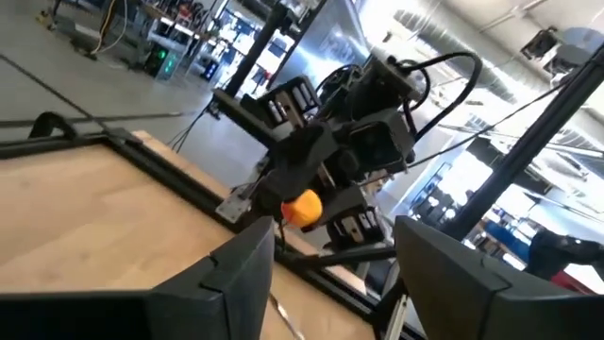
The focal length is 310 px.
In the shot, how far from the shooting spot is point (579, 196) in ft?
14.938

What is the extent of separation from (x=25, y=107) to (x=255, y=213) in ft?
7.757

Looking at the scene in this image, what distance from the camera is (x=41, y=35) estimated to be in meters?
3.322

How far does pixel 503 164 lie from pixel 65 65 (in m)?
3.894

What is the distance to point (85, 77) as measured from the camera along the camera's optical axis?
3087mm

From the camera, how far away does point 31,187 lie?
442 mm

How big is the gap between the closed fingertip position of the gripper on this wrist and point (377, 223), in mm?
216

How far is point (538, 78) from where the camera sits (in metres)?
3.690

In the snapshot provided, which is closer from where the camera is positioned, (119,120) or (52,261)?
(52,261)

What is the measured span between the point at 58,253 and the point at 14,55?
332.6 cm

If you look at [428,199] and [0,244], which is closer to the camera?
[0,244]

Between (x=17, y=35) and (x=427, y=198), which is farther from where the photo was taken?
(x=427, y=198)

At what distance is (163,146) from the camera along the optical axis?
80.8 cm

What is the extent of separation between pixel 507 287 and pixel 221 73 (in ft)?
19.775

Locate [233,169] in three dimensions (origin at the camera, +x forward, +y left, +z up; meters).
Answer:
(3.441, 0.798, 0.040)

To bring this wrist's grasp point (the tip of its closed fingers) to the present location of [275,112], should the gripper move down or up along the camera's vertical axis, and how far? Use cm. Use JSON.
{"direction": "up", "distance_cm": 7.9}

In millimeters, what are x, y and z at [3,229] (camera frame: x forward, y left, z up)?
(365, 363, -68)

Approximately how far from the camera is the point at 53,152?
1.746ft

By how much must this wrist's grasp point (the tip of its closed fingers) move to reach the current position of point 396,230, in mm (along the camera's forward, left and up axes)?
(-7, -21, 0)

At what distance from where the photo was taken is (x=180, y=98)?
450.8 centimetres

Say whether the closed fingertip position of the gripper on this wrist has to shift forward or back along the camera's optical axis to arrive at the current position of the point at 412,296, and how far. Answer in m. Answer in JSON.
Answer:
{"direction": "back", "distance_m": 0.018}

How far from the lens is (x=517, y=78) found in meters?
3.758

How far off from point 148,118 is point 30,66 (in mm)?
1001

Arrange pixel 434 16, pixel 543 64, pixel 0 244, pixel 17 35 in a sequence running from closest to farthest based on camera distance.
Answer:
pixel 0 244 < pixel 17 35 < pixel 543 64 < pixel 434 16

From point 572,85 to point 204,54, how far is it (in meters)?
5.775

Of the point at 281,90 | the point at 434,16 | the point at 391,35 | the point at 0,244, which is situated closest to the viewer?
the point at 281,90

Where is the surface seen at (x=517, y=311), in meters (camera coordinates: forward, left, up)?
(0.052, -0.036, -0.024)
